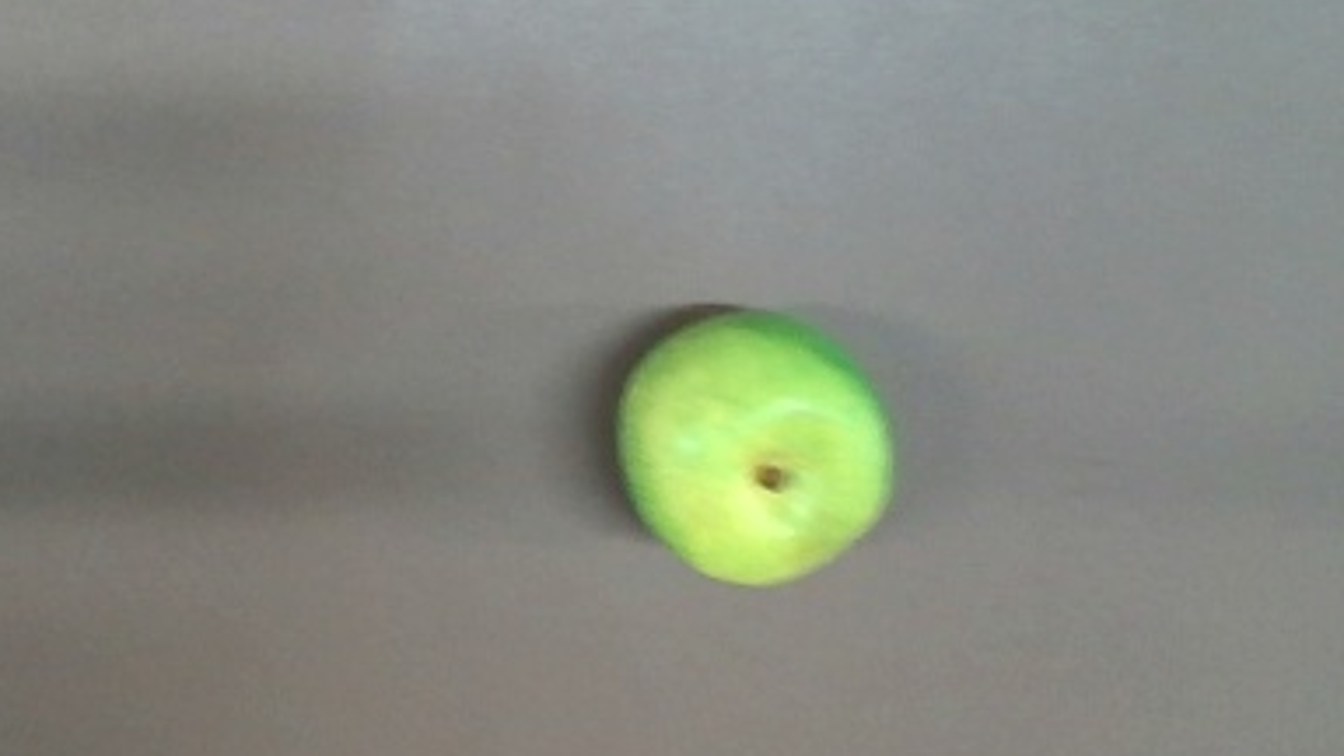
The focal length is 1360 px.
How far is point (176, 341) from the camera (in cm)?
44.5
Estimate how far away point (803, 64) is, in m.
0.423
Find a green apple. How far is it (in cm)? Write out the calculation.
Position in the image: (754, 435)
Opposite edges: (677, 333), (828, 560)
Apparent span = sqrt((828 - 677)^2 + (560 - 333)^2) = 273 px
True span: about 8.2 cm
Distance = focal length * true span / apparent span = 1360 * 8.2 / 273 = 40.8 cm
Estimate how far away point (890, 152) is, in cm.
43.2
